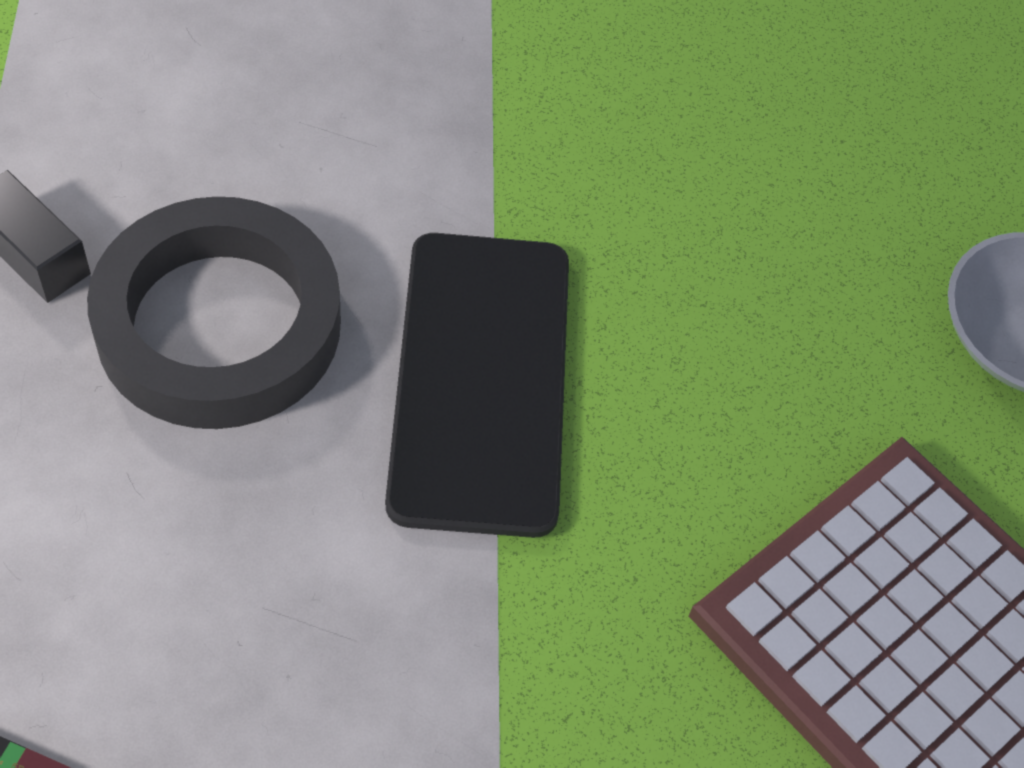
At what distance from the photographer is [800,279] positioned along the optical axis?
29.05 inches

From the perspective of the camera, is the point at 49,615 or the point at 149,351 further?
the point at 149,351

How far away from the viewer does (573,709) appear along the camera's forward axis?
61.6 centimetres

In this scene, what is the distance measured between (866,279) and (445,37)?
0.251m

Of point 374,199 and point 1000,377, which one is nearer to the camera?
point 1000,377

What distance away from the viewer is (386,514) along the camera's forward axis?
2.150 feet

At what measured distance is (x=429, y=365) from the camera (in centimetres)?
68.7

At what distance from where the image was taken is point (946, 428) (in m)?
0.699

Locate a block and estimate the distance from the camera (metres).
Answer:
(38,242), 0.683 metres

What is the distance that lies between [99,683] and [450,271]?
0.242 meters

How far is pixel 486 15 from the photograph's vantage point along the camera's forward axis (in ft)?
2.671

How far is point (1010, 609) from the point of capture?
638 mm

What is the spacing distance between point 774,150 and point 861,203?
0.170ft

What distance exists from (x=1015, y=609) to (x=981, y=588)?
16 mm

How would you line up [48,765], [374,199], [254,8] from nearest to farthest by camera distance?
[48,765] → [374,199] → [254,8]

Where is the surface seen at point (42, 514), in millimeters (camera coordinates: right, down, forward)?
(-196, 54, 644)

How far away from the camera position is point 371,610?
63.2 cm

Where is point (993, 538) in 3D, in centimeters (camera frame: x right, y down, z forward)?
(20.3, 6.5, 65.2)
